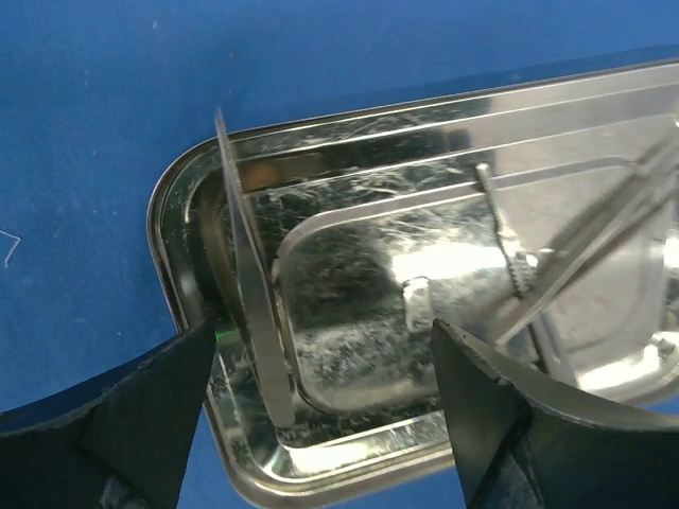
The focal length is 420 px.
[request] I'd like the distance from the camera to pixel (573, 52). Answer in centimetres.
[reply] 15.5 cm, roughly.
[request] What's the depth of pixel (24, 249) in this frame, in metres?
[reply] Estimated at 0.136 m.
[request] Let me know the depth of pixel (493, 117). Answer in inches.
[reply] 6.1 in, roughly.
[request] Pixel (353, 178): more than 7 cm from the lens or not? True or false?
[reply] true
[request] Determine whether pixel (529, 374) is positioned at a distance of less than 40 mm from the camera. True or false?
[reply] false
